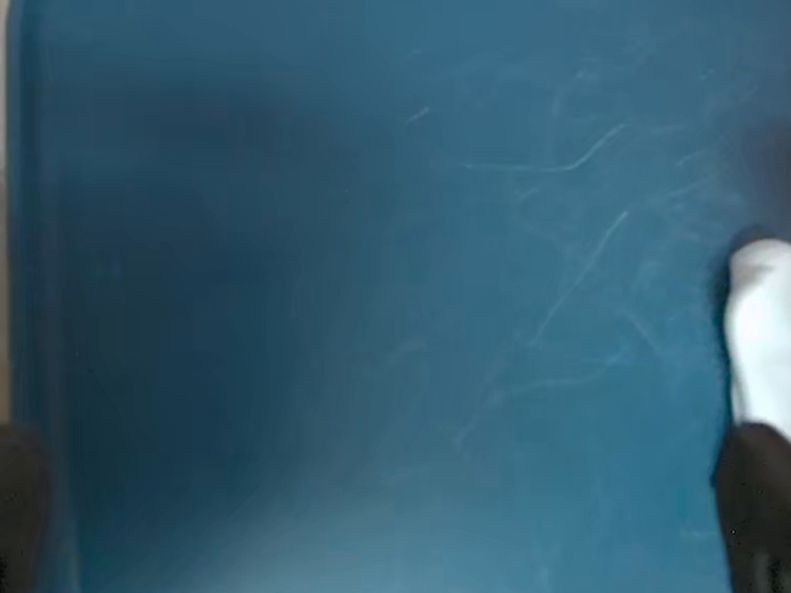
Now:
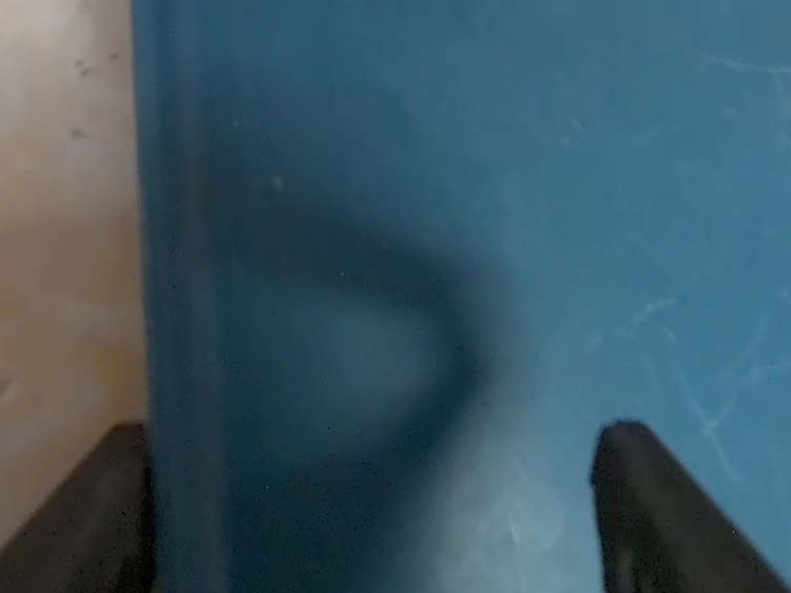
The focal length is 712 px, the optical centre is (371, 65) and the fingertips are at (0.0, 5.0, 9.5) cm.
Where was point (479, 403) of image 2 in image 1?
[270, 420]
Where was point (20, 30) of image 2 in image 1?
out of view
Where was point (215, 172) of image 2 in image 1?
[67, 254]
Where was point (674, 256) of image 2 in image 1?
[426, 309]
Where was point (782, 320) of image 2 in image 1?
[517, 355]
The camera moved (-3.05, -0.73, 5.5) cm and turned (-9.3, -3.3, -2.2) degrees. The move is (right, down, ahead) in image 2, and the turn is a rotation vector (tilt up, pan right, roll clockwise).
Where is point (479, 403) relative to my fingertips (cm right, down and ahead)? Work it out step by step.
Same point in image 1: (270, 420)
Lens distortion: small
Corrected for the turn = (270, 420) rotated by (9.3, 3.3, 2.2) degrees = (306, 281)
Shift in x = 306 - 479 = -173 px
Pixels from centre = 306 - 371 = -65 px
Depth = (focal length × move right - pixels from centre × move ahead) / shift = (712 × (-3.05) - (-65) × 5.5) / (-173) = (-2171.6 - (-357.5)) / (-173) = -1814.1 / (-173) = 10.5 cm
Right of the camera ≈ 1.6 cm
Down from the camera ≈ 4.7 cm
Offset = (right, down, depth) - fingertips = (1.6, 4.7, 10.5) - (0.0, 5.0, 9.5) = (1.6, -0.3, 1.0) cm
Would closing now pinch that exact spot? maybe
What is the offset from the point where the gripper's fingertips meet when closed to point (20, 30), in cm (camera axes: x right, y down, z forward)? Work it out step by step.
Same point in image 1: out of view, so can't triangulate
Depth by eye ≈ 10.2 cm
Right of the camera = (x - centre x) × depth / focal length = (20 - 371) × 10.2 / 712 = -5.0 cm
Down from the camera = (y - centre y) × depth / focal length = (30 - 65) × 10.2 / 712 = -0.5 cm
Offset = (right, down, depth) - fingertips = (-5.0, -0.5, 10.2) - (0.0, 5.0, 9.5) = (-5.0, -5.5, 0.7) cm
Would closing now pinch that exact spot? no
